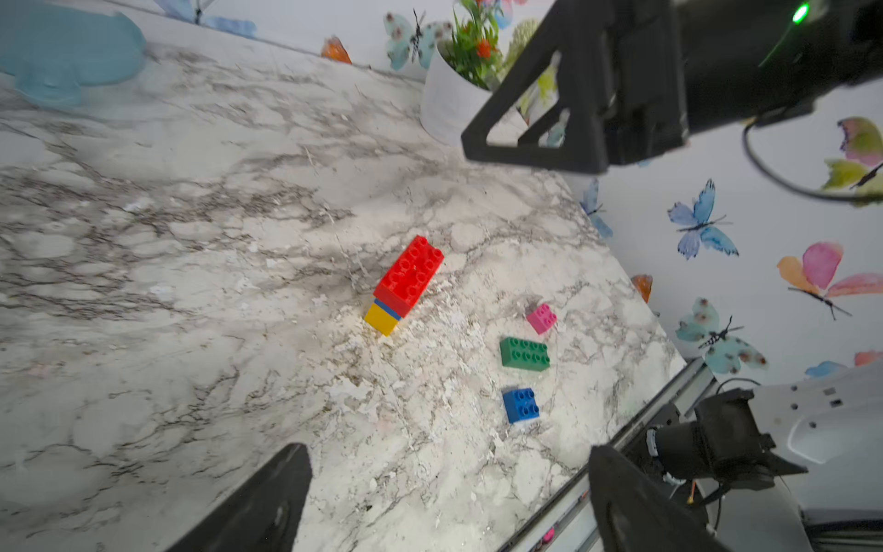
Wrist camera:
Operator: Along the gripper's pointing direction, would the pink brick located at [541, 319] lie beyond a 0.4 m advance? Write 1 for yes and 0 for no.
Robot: 0
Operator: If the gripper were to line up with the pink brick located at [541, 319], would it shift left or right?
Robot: Right.
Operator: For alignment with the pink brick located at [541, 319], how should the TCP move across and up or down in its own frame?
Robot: Right: 0.140 m and down: 0.161 m.
